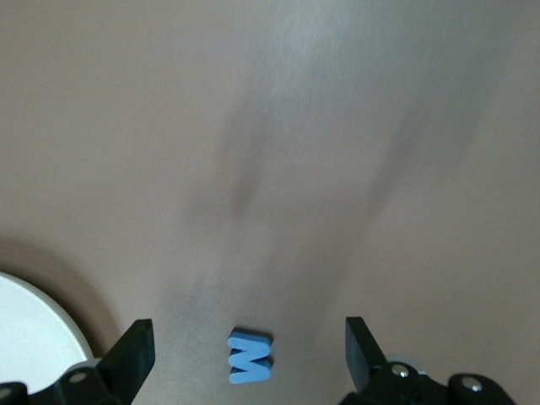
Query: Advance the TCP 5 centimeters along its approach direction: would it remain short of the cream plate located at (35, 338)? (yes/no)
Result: yes
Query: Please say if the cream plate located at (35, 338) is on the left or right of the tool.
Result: Left, I think.
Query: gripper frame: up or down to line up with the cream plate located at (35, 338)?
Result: Move the gripper down.
